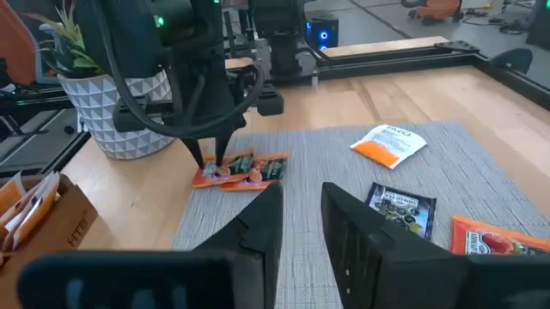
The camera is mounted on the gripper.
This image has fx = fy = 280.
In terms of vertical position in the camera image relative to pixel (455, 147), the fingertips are further down.
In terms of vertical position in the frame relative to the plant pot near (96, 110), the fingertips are further down.
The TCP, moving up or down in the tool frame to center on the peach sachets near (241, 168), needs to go 8.4 centimetres down.
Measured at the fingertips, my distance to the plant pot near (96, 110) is 35.1 centimetres.
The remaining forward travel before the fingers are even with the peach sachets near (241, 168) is 22.8 centimetres.
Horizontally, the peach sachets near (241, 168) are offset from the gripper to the left.
